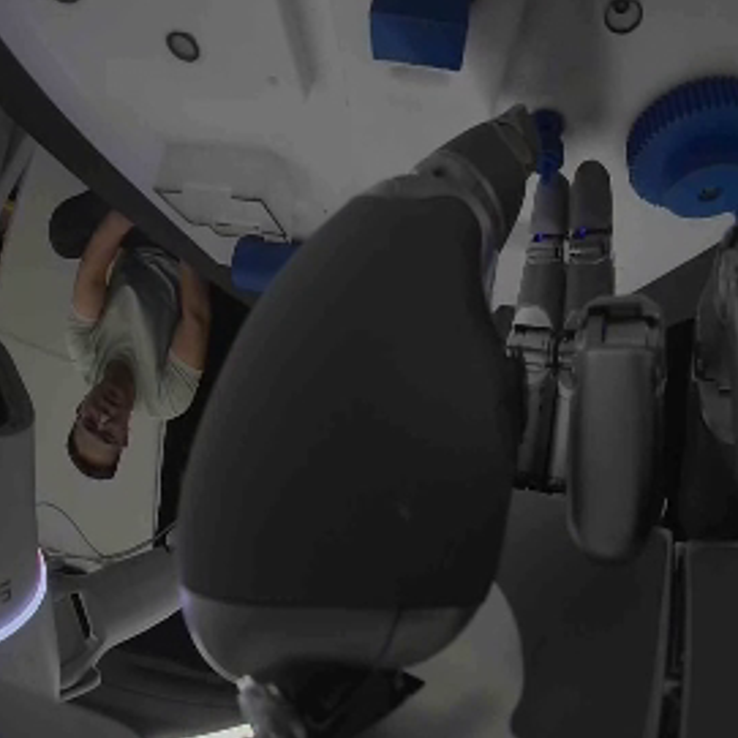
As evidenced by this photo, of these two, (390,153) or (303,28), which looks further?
(390,153)

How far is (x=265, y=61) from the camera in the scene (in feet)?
0.332

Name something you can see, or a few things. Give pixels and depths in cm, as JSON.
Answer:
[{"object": "blue gear", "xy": [695, 142], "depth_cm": 7.5}]

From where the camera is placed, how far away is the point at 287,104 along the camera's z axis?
5.14 inches

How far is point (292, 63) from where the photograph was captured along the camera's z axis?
0.100 meters

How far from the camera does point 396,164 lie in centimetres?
15.3

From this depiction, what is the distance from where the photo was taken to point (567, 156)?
12.2 centimetres

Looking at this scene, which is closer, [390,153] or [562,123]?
[562,123]

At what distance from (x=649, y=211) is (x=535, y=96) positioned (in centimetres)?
9.7

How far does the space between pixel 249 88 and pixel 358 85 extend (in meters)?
0.042

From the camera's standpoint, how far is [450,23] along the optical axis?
2.34 inches

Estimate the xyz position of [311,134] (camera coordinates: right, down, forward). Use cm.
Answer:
(-2.8, -7.8, 14.6)

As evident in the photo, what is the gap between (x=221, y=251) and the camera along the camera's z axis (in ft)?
1.062

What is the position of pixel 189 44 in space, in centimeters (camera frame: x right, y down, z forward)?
(-6.6, -7.9, 9.8)

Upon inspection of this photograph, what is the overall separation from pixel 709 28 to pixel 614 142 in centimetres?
5.7

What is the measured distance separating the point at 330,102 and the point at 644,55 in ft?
0.365

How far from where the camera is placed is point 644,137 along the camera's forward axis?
0.292 ft
